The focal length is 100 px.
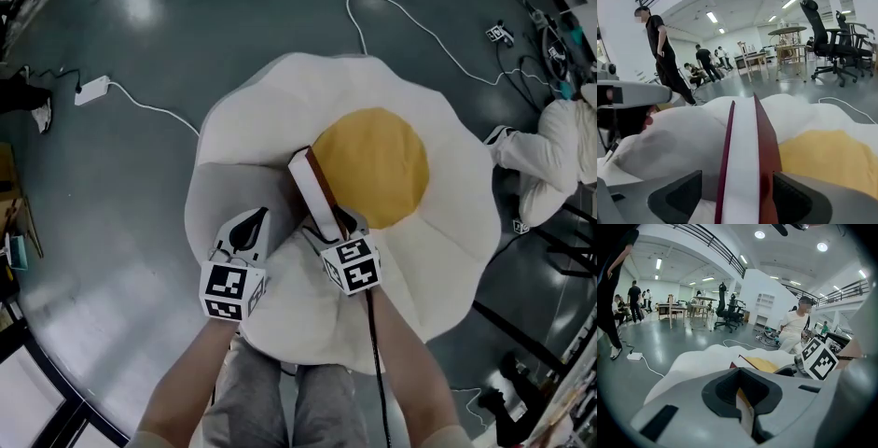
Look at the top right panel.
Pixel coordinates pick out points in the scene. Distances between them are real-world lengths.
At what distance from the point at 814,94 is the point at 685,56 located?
17.430 ft

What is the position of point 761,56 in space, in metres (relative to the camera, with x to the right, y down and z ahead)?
(0.369, -0.847, 1.388)

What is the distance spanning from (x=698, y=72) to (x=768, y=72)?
11.952ft

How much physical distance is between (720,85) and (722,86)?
0.156 metres

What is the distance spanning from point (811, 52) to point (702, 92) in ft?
17.342

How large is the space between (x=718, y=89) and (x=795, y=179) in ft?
6.514

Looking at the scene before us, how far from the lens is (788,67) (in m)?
1.990

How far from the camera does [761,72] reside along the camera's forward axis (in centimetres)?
210.4

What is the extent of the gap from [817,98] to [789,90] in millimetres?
317

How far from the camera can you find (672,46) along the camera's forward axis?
3.171 metres

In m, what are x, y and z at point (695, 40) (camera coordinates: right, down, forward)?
(-2.506, -4.519, 5.120)

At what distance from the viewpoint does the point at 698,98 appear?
71.83 inches

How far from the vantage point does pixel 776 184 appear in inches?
4.82

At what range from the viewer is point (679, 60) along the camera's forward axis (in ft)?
11.087

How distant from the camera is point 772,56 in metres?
6.541

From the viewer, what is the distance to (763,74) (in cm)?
196.7

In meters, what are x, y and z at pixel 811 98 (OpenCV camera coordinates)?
(0.672, -0.133, 0.765)

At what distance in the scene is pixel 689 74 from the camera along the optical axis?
3838mm
